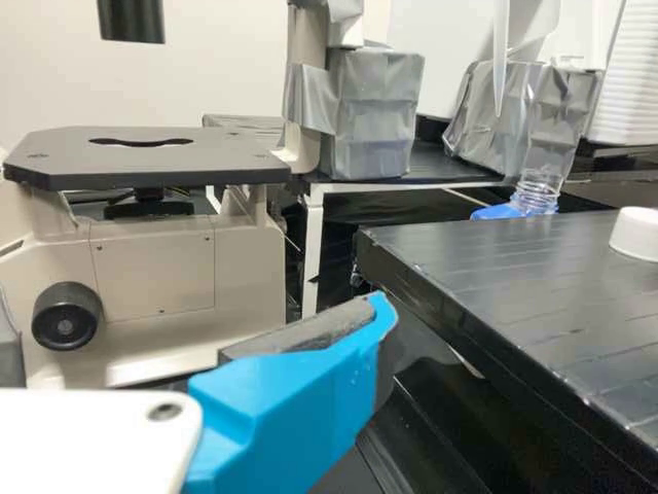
Q: I'm trying to figure out if the spot at pixel [268, 99] or the spot at pixel [275, 271] is closer to the camera. Which?
A: The spot at pixel [275, 271].
Q: Of the spot at pixel [435, 265] and the spot at pixel [168, 349], which one is farther from the camera?
A: The spot at pixel [168, 349].
Q: Which one is deeper in the image, the spot at pixel [435, 24] or the spot at pixel [157, 268]?
A: The spot at pixel [435, 24].
Q: The spot at pixel [162, 182] is how far from the camera?
A: 0.304 m.
Q: I need the actual distance from the spot at pixel [268, 99] to the spot at pixel [157, 268], not the on-screen one.
A: 0.732 m.
